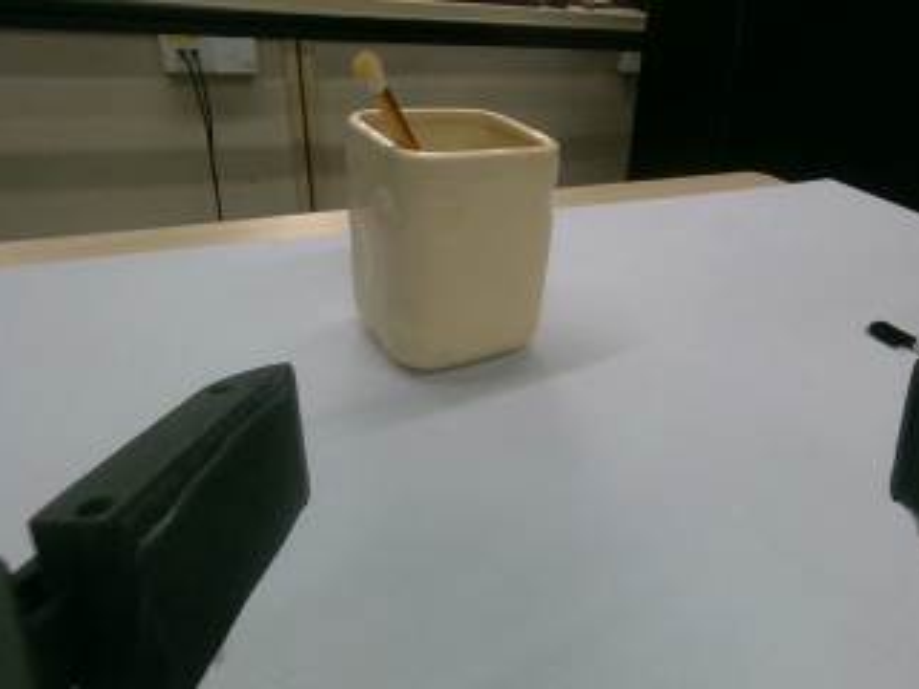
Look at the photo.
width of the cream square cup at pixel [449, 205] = 98 mm
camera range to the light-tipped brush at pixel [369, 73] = 235 mm
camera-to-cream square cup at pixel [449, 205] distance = 262 mm
